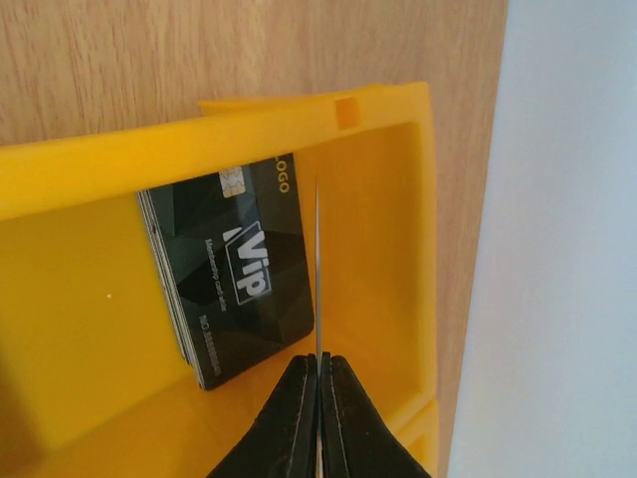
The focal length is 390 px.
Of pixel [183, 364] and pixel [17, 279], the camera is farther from pixel [183, 364].
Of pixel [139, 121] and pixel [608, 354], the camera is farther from pixel [608, 354].
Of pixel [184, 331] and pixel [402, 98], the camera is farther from pixel [184, 331].
